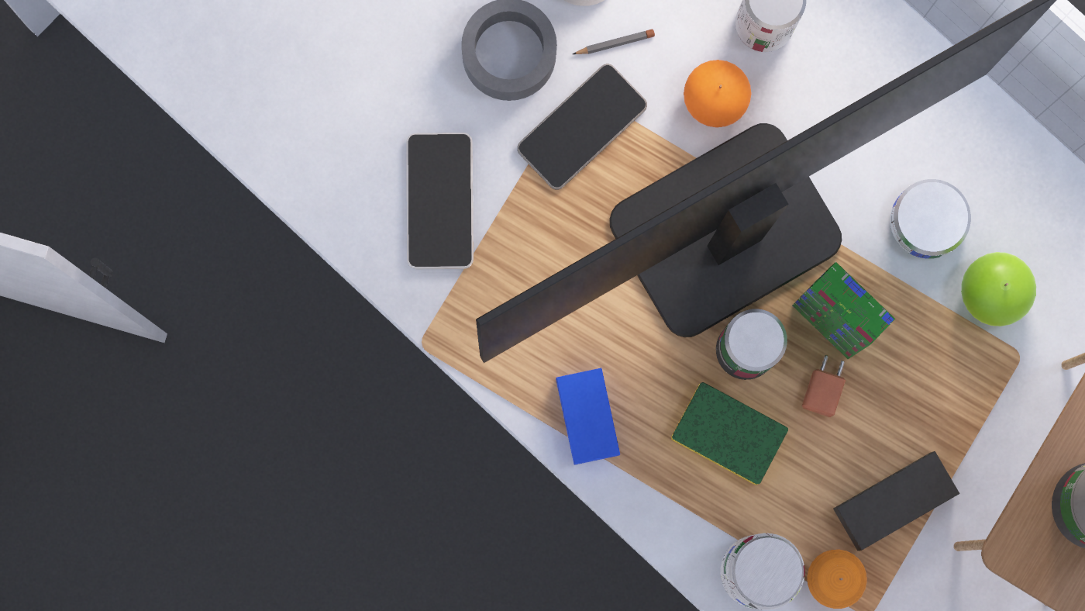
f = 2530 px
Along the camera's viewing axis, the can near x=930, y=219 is 2.77m out.
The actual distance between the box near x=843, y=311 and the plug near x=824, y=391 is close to 0.17m.
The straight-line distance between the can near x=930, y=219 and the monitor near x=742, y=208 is 0.34m.
